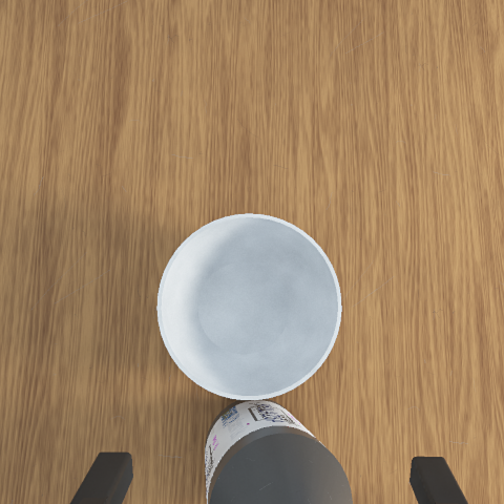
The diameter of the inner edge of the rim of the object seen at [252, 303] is 109 mm.
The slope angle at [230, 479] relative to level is 56 degrees.
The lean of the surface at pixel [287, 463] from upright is 34 degrees.
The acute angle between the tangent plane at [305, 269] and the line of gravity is 26 degrees.
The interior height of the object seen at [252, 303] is 49 mm.
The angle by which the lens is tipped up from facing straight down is 12 degrees.
